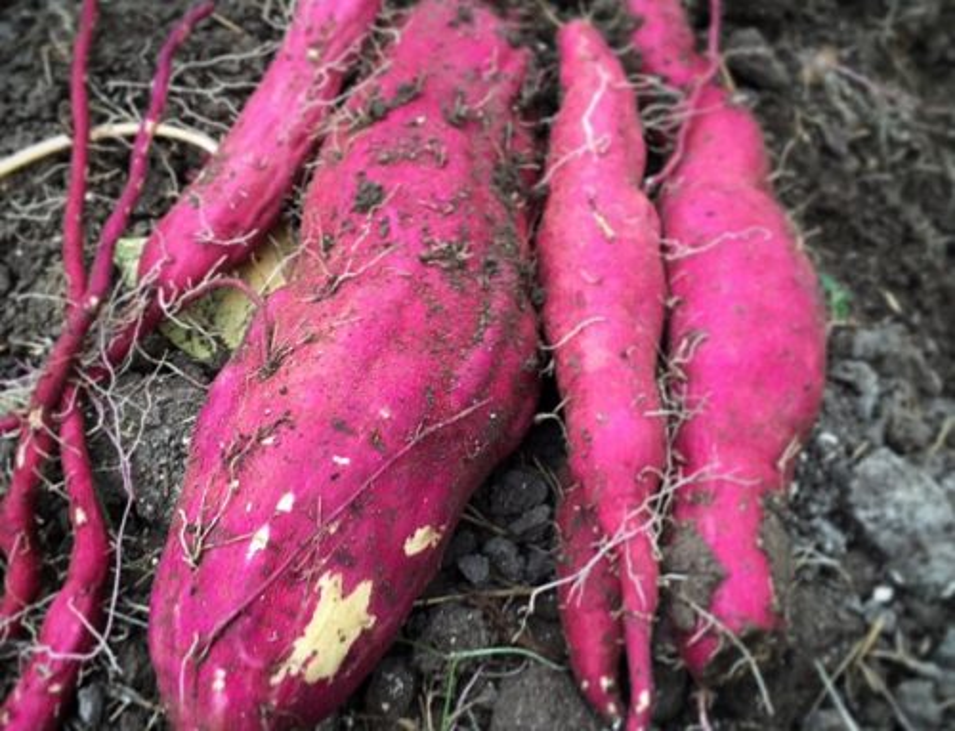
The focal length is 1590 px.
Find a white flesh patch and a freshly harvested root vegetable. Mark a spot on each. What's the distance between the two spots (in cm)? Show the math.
White flesh patch: pixel (329, 630), depth ≈ 49.5 cm
Freshly harvested root vegetable: pixel (589, 604), depth ≈ 52.9 cm
Gap in the image plane ≈ 8.4 cm
Depth gap = 52.9 - 49.5 = 3.4 cm
Distance = sqrt(gap in the image plane^2 + depth gap^2) = sqrt(8.4^2 + 3.4^2) = 9.1 cm
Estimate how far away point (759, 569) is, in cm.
53.5
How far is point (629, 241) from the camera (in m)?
0.588
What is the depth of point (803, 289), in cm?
59.1
